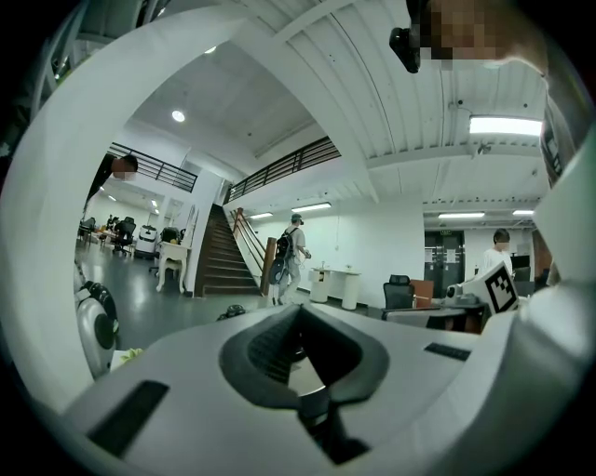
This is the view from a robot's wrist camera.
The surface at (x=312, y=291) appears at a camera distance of 302 cm.
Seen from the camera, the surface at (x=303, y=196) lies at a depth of 368 cm.
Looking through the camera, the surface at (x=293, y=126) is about 436 cm away.
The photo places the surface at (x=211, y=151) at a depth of 509 cm.
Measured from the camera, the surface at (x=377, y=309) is 253 cm away.
